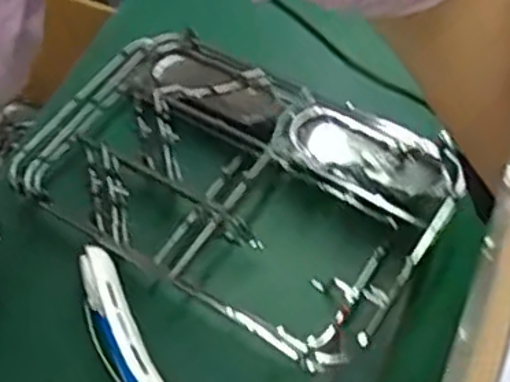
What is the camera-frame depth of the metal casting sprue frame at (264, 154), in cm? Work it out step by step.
Edge pixels: (86, 80), (411, 276)
True size across the line of sight ≈ 33.4 cm
Apparent size = sqrt((411 - 86)^2 + (276 - 80)^2) = 380 px
Focal length ≈ 800 px
Depth = focal length * true size / apparent size = 800 * 33.4 / 380 = 70.3 cm
